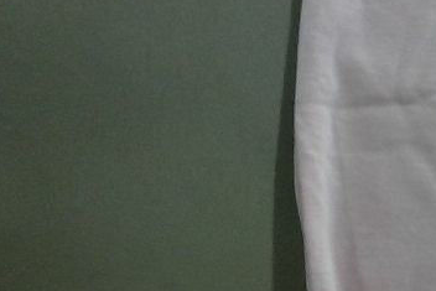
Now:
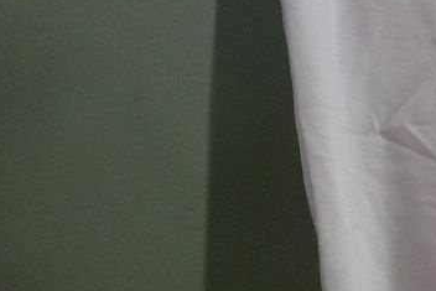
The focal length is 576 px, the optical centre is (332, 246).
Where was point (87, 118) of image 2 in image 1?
[153, 71]
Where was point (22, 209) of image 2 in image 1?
[76, 184]
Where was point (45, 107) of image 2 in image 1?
[103, 58]
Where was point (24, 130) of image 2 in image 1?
[78, 87]
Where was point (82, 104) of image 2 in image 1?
[147, 54]
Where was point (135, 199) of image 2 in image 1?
[212, 171]
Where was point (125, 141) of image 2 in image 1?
[200, 99]
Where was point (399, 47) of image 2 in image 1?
out of view
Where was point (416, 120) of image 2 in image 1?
out of view
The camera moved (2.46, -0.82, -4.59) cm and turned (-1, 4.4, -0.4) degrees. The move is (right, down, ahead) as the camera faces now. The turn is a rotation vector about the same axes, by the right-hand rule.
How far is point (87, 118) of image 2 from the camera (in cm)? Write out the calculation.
In image 1: (153, 71)
Lens distortion: small
Corrected for the turn = (153, 71) rotated by (1, -4.4, 0.4) degrees = (103, 54)
Parallax in y = 54 - 118 = -64 px
Pixels from centre = 54 - 246 = -192 px
Depth = (focal length × move down - pixels from centre × move ahead) / parallax = (576 × (-0.82) - (-192) × (-4.59)) / (-64) = (-472.32 - 881.28) / (-64) = -1353.6 / (-64) = 21.1 cm
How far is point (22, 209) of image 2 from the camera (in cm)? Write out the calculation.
In image 1: (76, 184)
Lens distortion: small
Corrected for the turn = (76, 184) rotated by (1, -4.4, 0.4) degrees = (21, 169)
Parallax in y = 169 - 209 = -40 px
Pixels from centre = 169 - 246 = -77 px
Depth = (focal length × move down - pixels from centre × move ahead) / parallax = (576 × (-0.82) - (-77) × (-4.59)) / (-40) = (-472.32 - 353.43) / (-40) = -825.75 / (-40) = 20.6 cm
